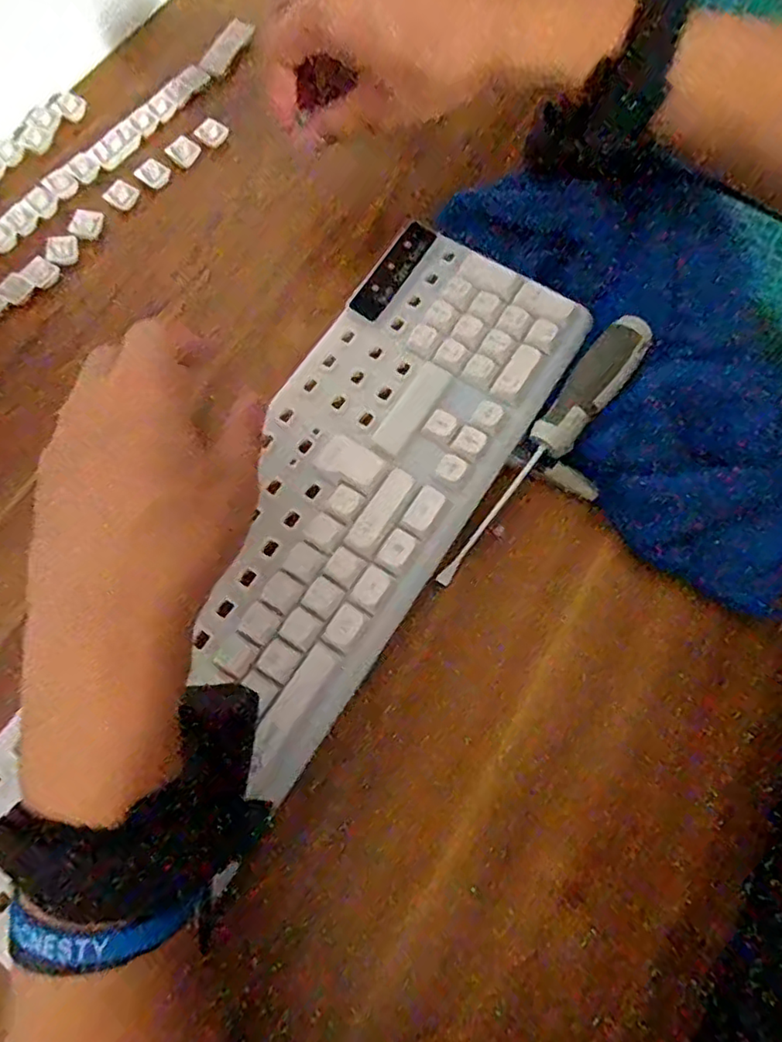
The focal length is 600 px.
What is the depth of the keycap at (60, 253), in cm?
37.3
